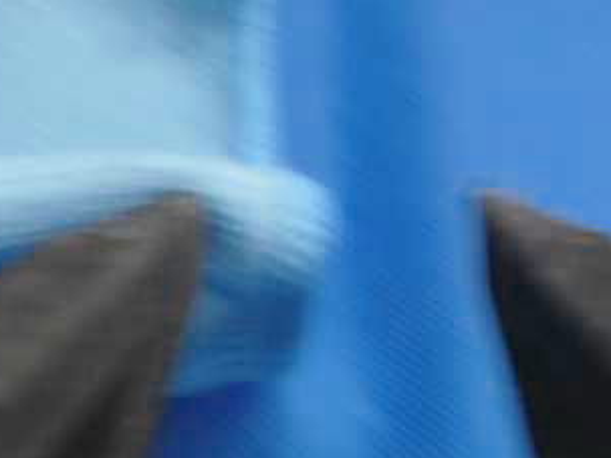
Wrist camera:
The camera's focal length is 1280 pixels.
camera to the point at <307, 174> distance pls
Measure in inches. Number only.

8.9

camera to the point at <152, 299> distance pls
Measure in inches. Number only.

5.5

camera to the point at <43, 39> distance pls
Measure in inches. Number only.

8.9

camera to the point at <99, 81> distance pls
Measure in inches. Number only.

8.8

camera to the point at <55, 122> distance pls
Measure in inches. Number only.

8.7

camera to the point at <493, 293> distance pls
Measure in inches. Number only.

6.4

